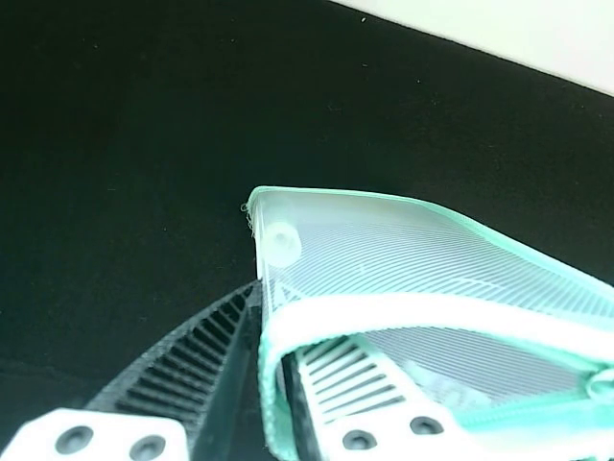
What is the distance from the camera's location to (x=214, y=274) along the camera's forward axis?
0.881 feet

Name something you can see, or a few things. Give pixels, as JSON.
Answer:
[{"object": "translucent mint-green zip pouch", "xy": [413, 279]}]

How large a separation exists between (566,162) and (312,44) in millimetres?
201

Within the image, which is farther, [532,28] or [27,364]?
[532,28]

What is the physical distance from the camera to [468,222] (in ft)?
0.955

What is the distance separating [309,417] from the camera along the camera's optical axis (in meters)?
0.086

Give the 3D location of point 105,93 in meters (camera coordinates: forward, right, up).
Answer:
(0.280, -0.130, 0.086)

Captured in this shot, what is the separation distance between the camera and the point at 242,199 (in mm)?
279

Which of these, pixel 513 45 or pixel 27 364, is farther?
pixel 513 45

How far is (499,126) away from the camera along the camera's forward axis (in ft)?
1.022

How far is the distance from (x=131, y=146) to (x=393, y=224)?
0.562 feet

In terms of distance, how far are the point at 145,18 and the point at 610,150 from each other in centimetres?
34.4

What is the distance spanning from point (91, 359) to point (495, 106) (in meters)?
0.314

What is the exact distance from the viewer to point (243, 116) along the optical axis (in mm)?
289

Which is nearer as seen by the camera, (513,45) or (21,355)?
(21,355)

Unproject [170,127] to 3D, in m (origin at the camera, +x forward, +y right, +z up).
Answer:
(0.281, -0.088, 0.064)

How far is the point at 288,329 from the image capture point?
0.335 feet

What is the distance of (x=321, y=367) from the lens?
0.323 feet
